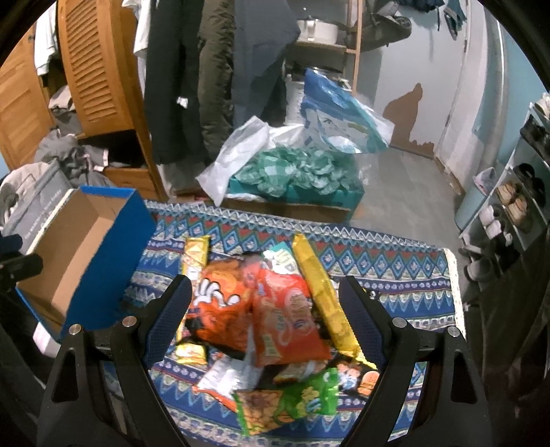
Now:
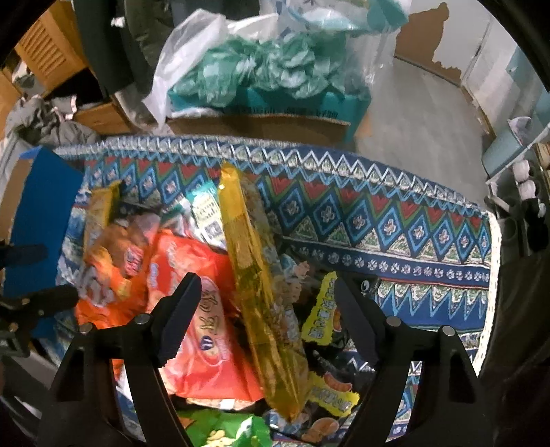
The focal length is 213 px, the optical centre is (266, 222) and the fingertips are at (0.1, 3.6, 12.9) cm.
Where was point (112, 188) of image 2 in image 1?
[206, 239]
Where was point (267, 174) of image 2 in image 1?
[313, 239]
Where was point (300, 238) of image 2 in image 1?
[334, 274]
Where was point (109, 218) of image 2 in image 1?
[206, 259]
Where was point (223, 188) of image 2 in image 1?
[296, 244]
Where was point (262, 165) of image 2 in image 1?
[310, 235]
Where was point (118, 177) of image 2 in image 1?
[203, 233]
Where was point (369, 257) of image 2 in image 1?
[372, 281]
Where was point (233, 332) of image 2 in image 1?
[313, 317]
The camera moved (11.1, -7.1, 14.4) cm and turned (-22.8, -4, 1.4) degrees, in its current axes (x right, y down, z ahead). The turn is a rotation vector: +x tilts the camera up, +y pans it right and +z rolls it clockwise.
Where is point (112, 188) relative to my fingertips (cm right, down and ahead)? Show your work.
Match in image 1: (206, 239)
Lens distortion: too large to triangulate
Estimated depth ~ 21.3 cm
Right of the camera ~ -19.3 cm
Down from the camera ~ -4.3 cm
Offset = (right, down, depth) - fingertips = (-19.3, -4.3, 21.3) - (0.1, 3.6, 12.9) = (-19.4, -7.9, 8.4) cm
Between the fingers? no
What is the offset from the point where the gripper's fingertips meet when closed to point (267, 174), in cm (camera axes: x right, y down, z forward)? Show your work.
Match in image 1: (313, 239)
Lens distortion: small
Without the rotation = (313, 239) rotated by (22.8, 4, -1.4) degrees = (331, 150)
Disparity in x = 331 - 267 = 64 px
Pixels from centre = 331 - 266 = 65 px
Depth = (focal length * move right - pixels from centre * move ahead) / disparity = (213 * 11.1 - 65 * 14.4) / 64 = (2364.3 - 936) / 64 = 1428.3 / 64 = 22.3 cm
Right of the camera = (x - centre x) * depth / focal length = (267 - 266) * 22.3 / 213 = 0.1 cm
Down from the camera = (y - centre y) * depth / focal length = (174 - 222) * 22.3 / 213 = -5.0 cm
Offset = (right, down, depth) - fingertips = (0.1, -5.0, 22.3) - (0.1, 3.6, 12.9) = (0.0, -8.6, 9.4) cm
Between the fingers? no
